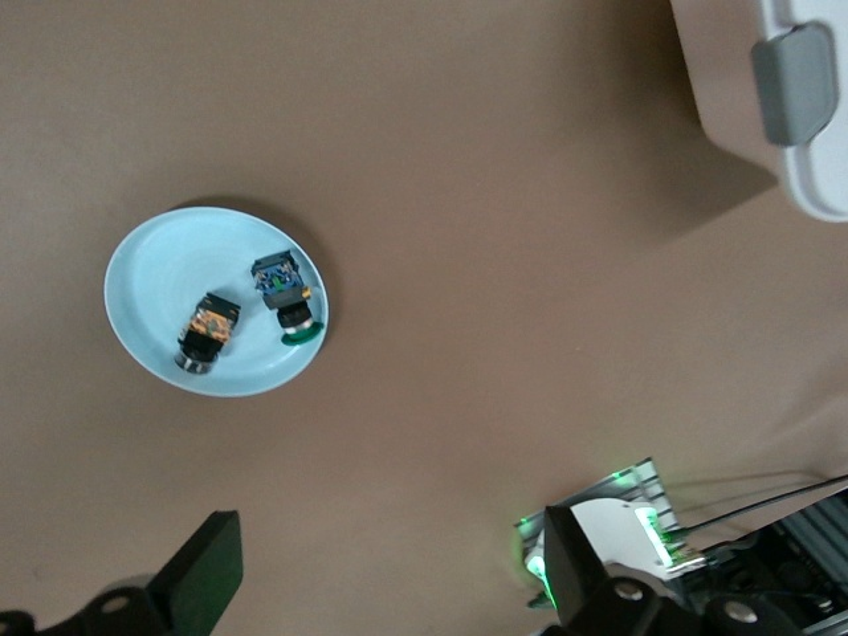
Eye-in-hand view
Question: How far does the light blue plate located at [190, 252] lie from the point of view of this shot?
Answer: 43.9 centimetres.

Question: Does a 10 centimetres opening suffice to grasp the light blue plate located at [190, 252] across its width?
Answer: No.

